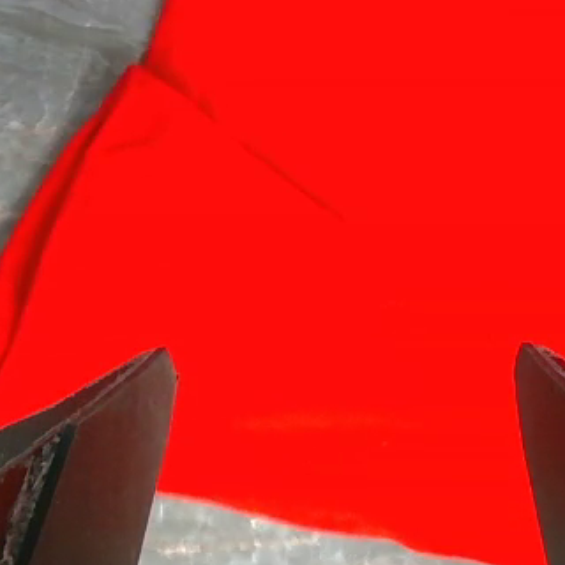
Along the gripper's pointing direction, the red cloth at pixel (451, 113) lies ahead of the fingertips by 6 in.
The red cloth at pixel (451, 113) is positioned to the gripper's right.
